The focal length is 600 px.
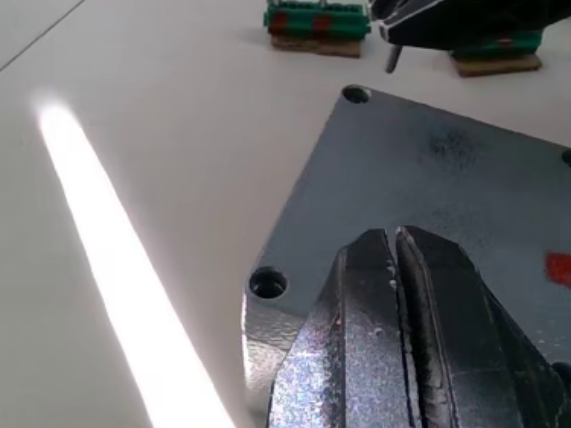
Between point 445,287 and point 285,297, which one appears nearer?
point 445,287

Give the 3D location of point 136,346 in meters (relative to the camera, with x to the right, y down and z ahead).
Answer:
(-0.042, 0.037, 0.172)

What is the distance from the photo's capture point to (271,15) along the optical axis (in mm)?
268

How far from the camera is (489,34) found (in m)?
0.148

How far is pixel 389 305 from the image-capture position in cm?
7.1

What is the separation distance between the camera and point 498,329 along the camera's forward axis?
68mm

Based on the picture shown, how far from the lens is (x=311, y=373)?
6.5 centimetres

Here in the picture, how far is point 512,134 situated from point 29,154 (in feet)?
0.538

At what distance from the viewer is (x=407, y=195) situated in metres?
0.141

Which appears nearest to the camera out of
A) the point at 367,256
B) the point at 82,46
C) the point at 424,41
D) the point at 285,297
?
the point at 367,256

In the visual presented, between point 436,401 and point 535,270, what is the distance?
7.8 centimetres

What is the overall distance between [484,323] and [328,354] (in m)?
0.019

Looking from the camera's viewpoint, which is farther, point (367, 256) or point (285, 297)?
point (285, 297)

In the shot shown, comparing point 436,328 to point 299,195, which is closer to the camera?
point 436,328

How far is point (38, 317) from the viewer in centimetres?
17.5

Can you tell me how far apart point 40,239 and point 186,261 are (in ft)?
0.151

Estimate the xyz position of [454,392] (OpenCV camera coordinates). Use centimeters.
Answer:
(1.7, 1.8, 6.0)

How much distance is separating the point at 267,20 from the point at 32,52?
0.329 ft

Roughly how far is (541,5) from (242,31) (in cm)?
16.2

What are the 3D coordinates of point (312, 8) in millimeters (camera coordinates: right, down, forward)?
(12, -93, 269)

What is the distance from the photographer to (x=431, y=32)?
14.7 cm

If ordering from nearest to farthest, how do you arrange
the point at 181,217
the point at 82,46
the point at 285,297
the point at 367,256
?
the point at 367,256, the point at 285,297, the point at 181,217, the point at 82,46

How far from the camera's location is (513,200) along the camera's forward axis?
141mm
